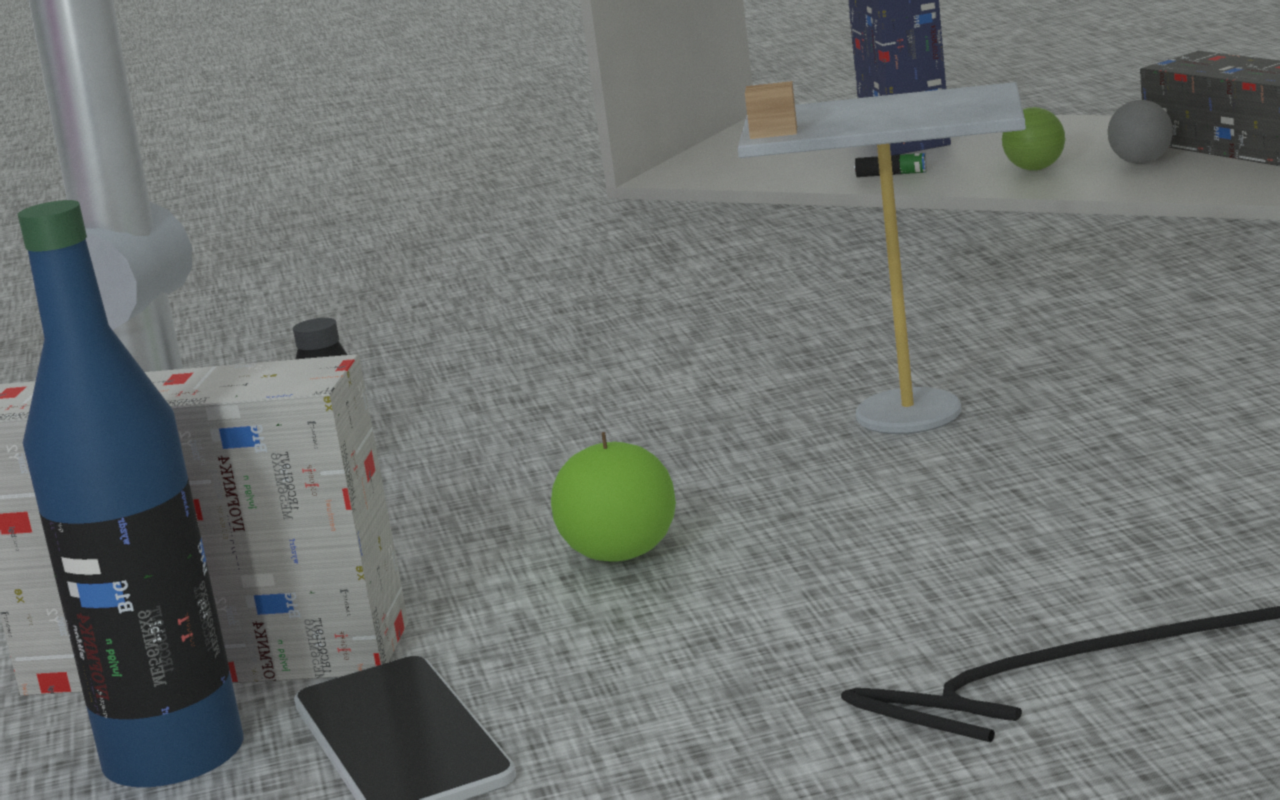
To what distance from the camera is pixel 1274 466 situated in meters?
1.336

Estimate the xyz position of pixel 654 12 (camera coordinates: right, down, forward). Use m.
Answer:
(0.014, -0.382, 2.168)

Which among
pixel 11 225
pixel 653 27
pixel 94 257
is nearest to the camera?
pixel 94 257

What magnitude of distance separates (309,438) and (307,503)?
0.126 feet

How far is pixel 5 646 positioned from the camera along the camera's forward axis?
52.36 inches

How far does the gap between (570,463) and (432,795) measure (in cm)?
29.2

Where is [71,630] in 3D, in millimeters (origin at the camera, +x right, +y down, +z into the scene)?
(-291, 118, 1125)

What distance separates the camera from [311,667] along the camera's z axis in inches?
48.45

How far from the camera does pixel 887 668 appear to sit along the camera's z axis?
115.6 cm

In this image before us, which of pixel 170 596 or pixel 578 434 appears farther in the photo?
pixel 578 434

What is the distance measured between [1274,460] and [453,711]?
1.759 feet

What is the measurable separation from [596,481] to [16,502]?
0.329 meters

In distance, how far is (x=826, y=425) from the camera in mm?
1497

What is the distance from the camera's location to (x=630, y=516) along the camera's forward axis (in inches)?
50.92

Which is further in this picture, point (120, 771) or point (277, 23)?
point (277, 23)

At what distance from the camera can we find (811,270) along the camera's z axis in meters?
1.835

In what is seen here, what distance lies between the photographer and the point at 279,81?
116.03 inches
